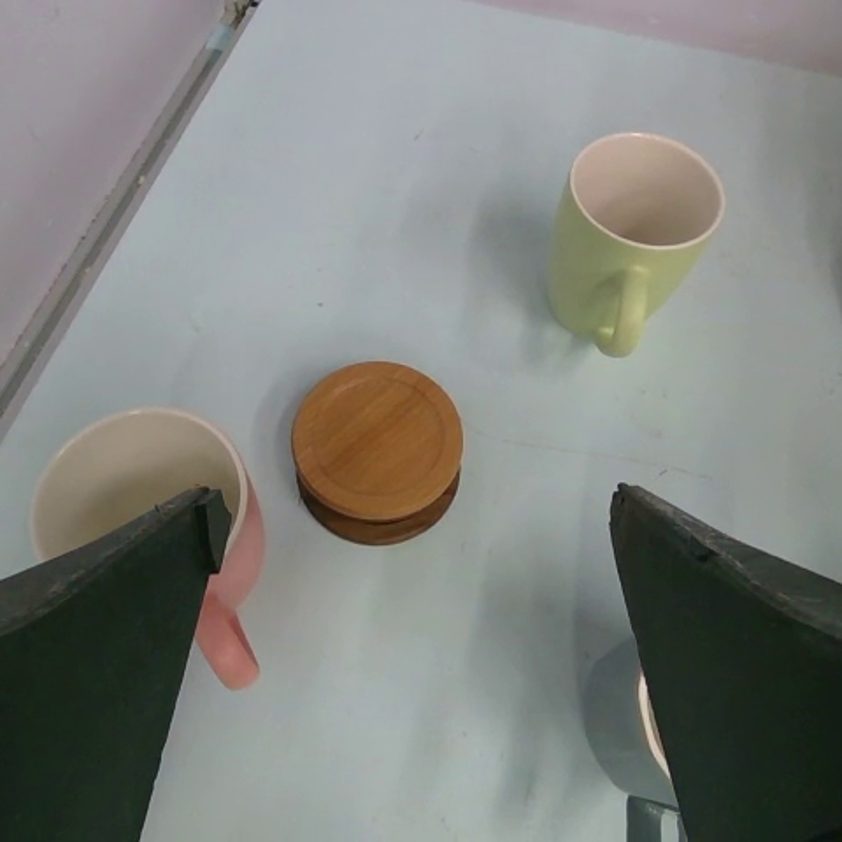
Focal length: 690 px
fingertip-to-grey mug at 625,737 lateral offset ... Right 8 cm
